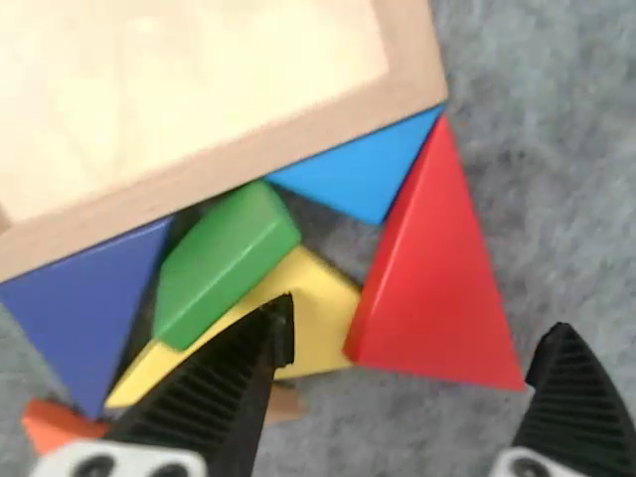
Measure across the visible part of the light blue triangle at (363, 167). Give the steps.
Actual span ~ 2.3 cm
Opposite edges: (352, 140), (384, 217)
Apparent span = sqrt((384 - 352)**2 + (217 - 140)**2) = 83 px
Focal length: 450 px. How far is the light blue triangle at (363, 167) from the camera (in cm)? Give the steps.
Depth = focal length * actual span / apparent span = 450 * 2.3 / 83 = 12.5 cm
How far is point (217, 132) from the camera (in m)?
0.108
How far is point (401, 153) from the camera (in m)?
0.117
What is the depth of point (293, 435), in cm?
15.6
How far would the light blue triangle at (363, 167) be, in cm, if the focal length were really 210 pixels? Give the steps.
Depth = focal length * actual span / apparent span = 210 * 2.3 / 83 = 5.8 cm
